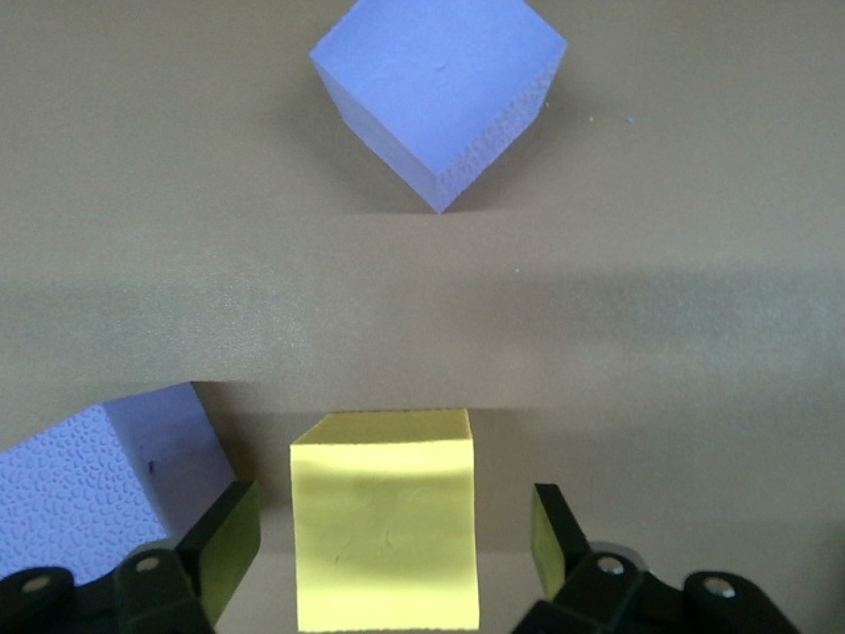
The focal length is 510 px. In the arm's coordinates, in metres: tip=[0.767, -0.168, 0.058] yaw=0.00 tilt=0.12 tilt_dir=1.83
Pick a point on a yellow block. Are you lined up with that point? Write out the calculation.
Yellow block: pixel (384, 523)
Spot straight below the gripper: (394, 516)
Error right in the picture ~ -0.003 m
Error up in the picture ~ -0.002 m
Picture right, in the arm's axes = (cos(yaw), sin(yaw)) = (cos(0.00), sin(0.00)) = (1.000, 0.000)
Picture up, in the arm's axes = (-sin(yaw), cos(yaw)) = (0.000, 1.000)
Move = error right * picture right + error up * picture up = -0.003 * (1.000, 0.000) + (-0.002) * (0.000, 1.000) = (-0.003, -0.002) m
Goal = tip + move = (0.767, -0.168) + (-0.003, -0.002) = (0.764, -0.170) m
Length of the move = sqrt((-0.003)**2 + (-0.002)**2) = 0.004 m
Lined up (within 0.02 m)? 0.004 < 0.02, so yes
